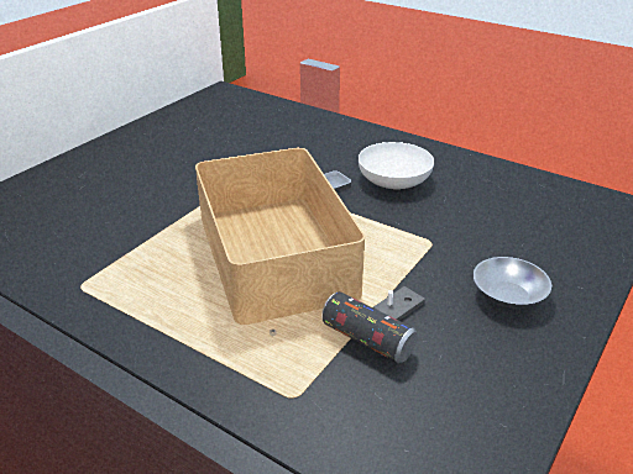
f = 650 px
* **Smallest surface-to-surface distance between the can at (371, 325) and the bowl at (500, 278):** 14.2 cm
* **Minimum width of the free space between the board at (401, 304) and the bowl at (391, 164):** 27.7 cm
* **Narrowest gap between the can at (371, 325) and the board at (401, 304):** 2.7 cm
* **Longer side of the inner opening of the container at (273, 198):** 31.2 cm
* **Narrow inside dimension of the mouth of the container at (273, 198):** 19.9 cm
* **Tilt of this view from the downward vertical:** 55°
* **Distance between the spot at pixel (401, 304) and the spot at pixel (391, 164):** 44.3 cm
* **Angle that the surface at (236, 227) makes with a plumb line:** 90°
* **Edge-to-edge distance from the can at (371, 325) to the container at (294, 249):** 1.7 cm
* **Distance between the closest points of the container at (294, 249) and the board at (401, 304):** 3.2 cm
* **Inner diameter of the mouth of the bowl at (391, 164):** 14.6 cm
